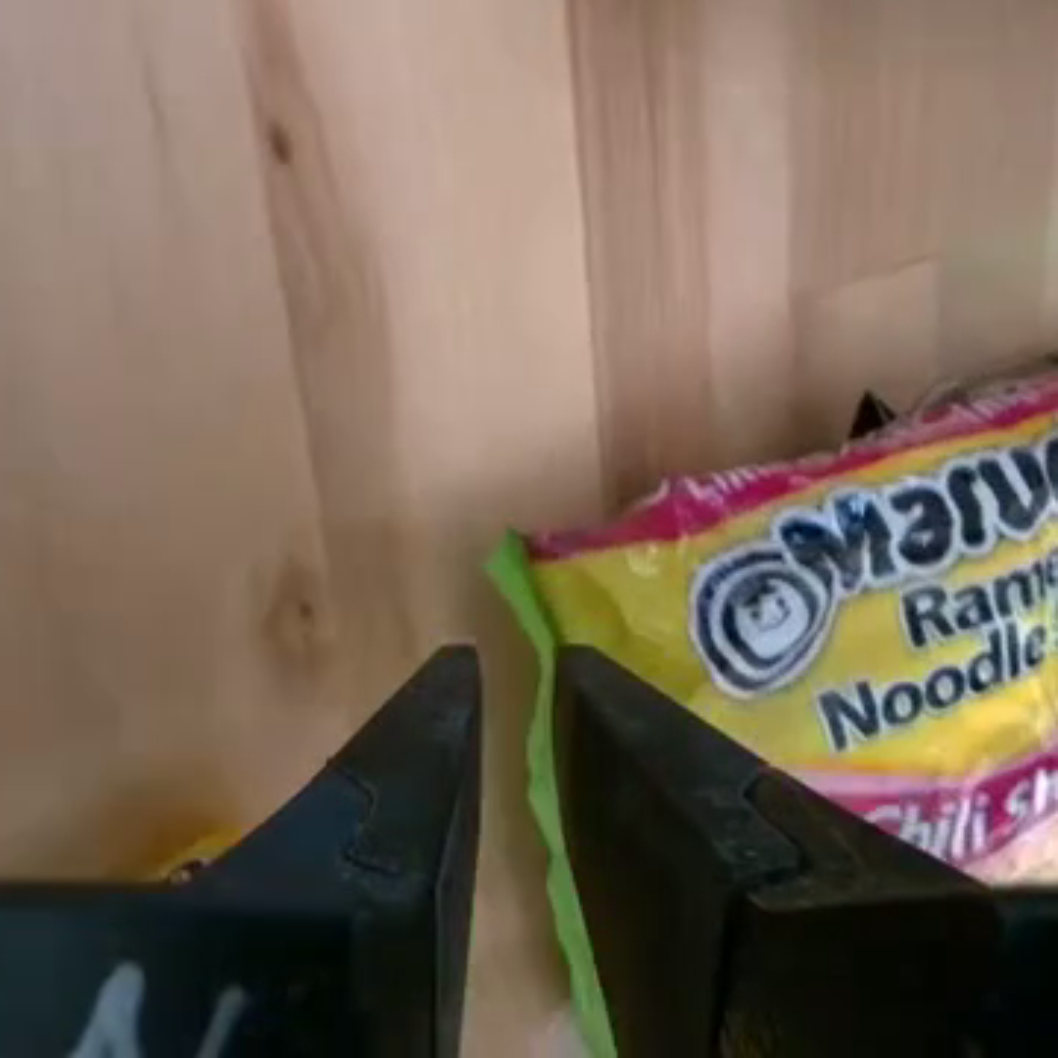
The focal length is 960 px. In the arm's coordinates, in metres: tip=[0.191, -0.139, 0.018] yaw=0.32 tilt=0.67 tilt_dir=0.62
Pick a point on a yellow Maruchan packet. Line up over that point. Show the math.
Yellow Maruchan packet: at (941, 603)
Where the gripper would land: (411, 658)
Error right in the picture: about 0.061 m
Error up in the picture: about 0.006 m
Picture right, in the arm's axes = (cos(yaw), sin(yaw)) = (cos(0.32), sin(0.32)) = (0.949, 0.315)
Picture up, in the arm's axes = (-sin(yaw), cos(yaw)) = (-0.315, 0.949)
Move = error right * picture right + error up * picture up = 0.061 * (0.949, 0.315) + 0.006 * (-0.315, 0.949) = (0.056, 0.025) m
New position = tip + move = (0.191, -0.139) + (0.056, 0.025) = (0.247, -0.114) m
Distance to move = sqrt(0.056^2 + 0.025^2) = 0.061 m
Lined up to begin with (within 0.02 m)? 0.061 >= 0.02, so no
